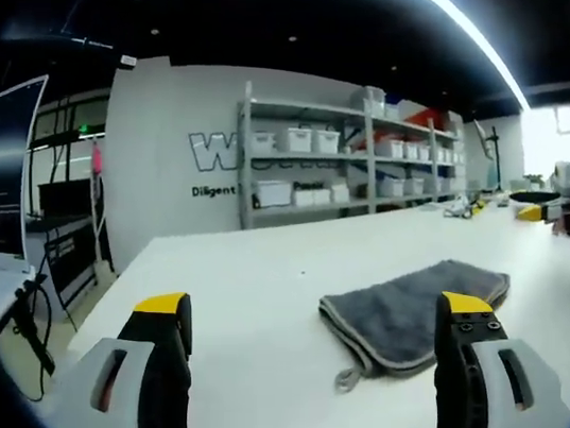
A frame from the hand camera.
In terms of distance from the camera, does the spot at (x=275, y=117) exceed the white table at (x=252, y=283)?
yes
Need depth of the spot at (x=414, y=133) from the camera.
3.22 meters
Find the real distance, not the image one, between the spot at (x=337, y=319) and the white table at (x=252, y=283).
0.24 meters
Estimate depth: the folded grey towel at (x=412, y=310).
0.26 meters
What's the range from the camera to the spot at (x=321, y=146)?
2.32 meters
From the camera's viewpoint, is the spot at (x=477, y=113) closer in than the spot at (x=337, y=319)?
no
